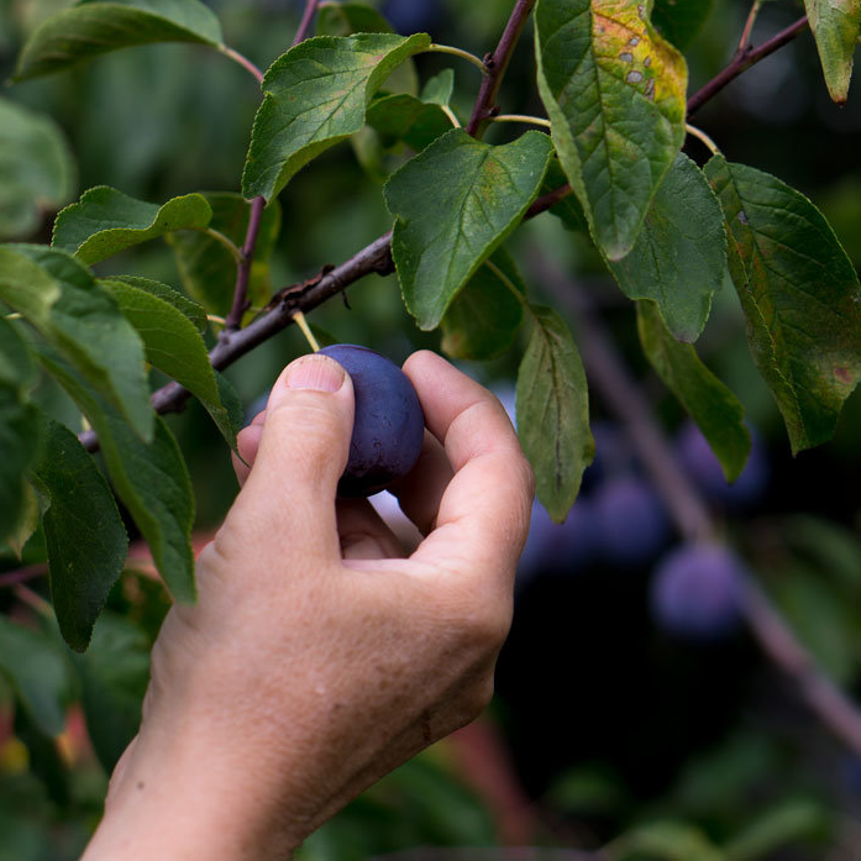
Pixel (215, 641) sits 0.438 metres from the camera.
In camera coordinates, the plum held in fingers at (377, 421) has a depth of 0.490 metres.
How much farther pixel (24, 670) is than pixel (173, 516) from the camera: 0.195 metres.
